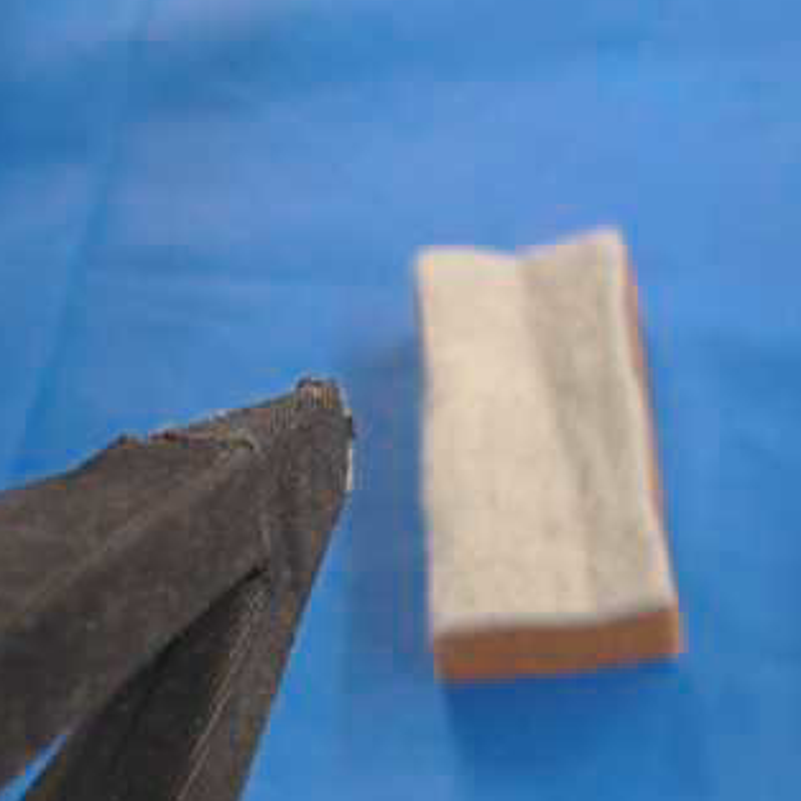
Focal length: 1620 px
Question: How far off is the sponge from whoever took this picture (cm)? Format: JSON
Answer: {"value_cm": 36.5}

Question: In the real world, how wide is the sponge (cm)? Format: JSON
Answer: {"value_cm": 5.2}

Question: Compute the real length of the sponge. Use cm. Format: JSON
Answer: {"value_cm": 10.3}

